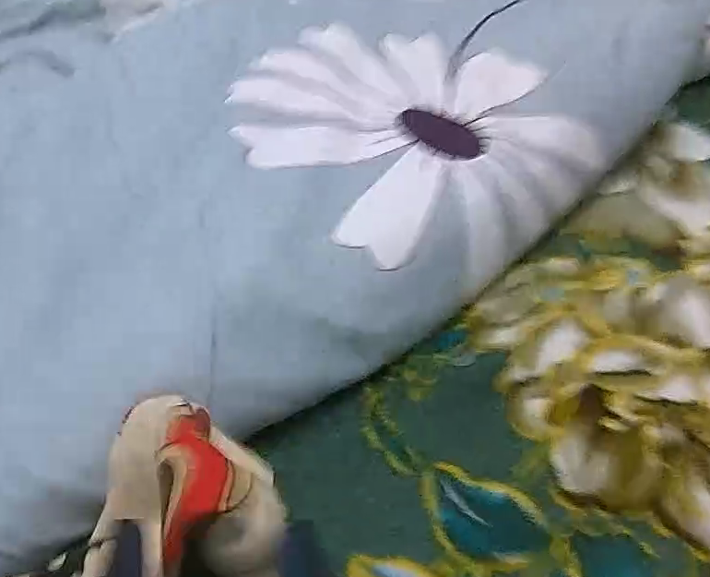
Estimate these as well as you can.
If I'm looking through this camera, how far away is the blanket at pixel (534, 542) (millimeters)? Leave out the unit.
=> 213
What distance is the point at (596, 255) from the camera at (millimeters)? Leave out the unit.
=> 314
What is the direct line distance between the blanket at pixel (534, 542) and the point at (239, 282) (millimeters)? Leave out the unit.
=> 165
From where the camera stands, is the point at (59, 60) or the point at (134, 296) closer?
=> point at (134, 296)
Let me know the depth of the point at (239, 282). Use millimeters. Leave out the unit.
=> 238
